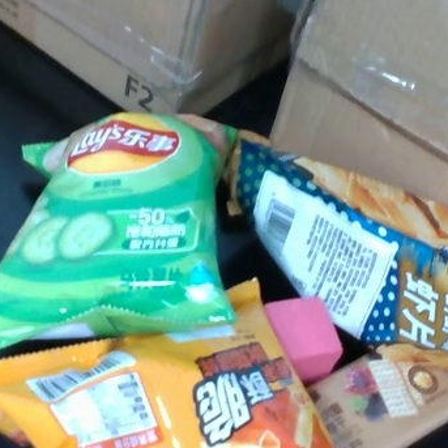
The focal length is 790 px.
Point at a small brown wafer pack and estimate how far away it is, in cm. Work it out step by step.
Location: (388, 400)
Opposite edges: (372, 354), (419, 439)
Apparent size = √((419 - 372)² + (439 - 354)²) = 97 px
Real size ≈ 5.3 cm
Distance = focal length × real size / apparent size = 790 × 5.3 / 97 = 43.2 cm
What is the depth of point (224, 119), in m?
0.577
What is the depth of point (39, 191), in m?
0.500
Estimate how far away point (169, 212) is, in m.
0.408
